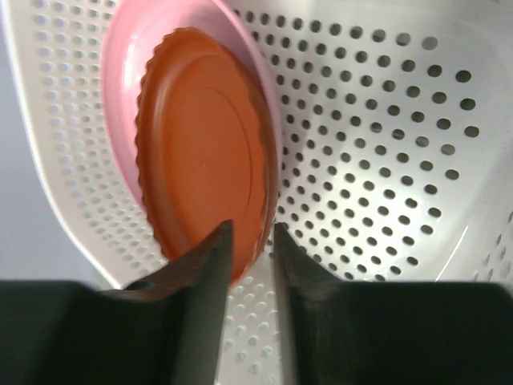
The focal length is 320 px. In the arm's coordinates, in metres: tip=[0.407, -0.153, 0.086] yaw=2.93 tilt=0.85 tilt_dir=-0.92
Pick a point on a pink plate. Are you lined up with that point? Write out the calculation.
Pink plate: at (141, 22)
Where the gripper would land if lowered vertically: (325, 190)
Offset right in the image ≈ -0.155 m
Offset up in the image ≈ 0.106 m
Image right, in the arm's axes = (cos(yaw), sin(yaw)) = (cos(2.93), sin(2.93)) = (-0.978, 0.210)
Image up, in the arm's axes = (-sin(yaw), cos(yaw)) = (-0.210, -0.978)
Move = offset right · image right + offset up · image up = -0.155 · (-0.978, 0.210) + 0.106 · (-0.210, -0.978) = (0.129, -0.136) m
New position = tip + move = (0.407, -0.153) + (0.129, -0.136) = (0.536, -0.289) m
Distance to move = √(0.129² + (-0.136)²) = 0.187 m
Lined up (within 0.02 m)? 0.187 ≥ 0.02, so no
